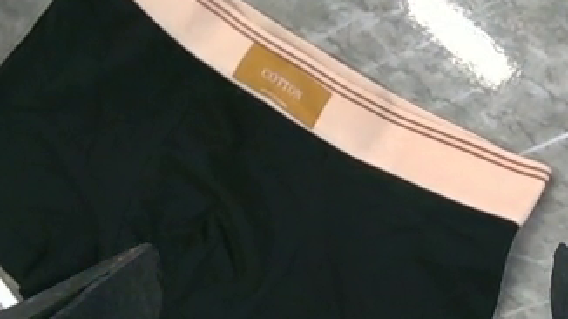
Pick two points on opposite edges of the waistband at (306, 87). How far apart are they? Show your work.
Actual span ≈ 4.0 cm
Endpoints: (289, 116), (327, 54)
Apparent span = sqrt((327 - 289)^2 + (116 - 54)^2) = 73 px
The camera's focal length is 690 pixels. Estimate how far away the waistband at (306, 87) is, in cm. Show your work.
Depth = focal length * actual span / apparent span = 690 * 4.0 / 73 = 37.8 cm
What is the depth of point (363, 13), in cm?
37.7
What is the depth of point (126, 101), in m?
0.40
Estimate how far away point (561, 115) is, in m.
0.35
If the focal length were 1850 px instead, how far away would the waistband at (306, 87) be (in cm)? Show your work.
Depth = focal length * actual span / apparent span = 1850 * 4.0 / 73 = 101.4 cm
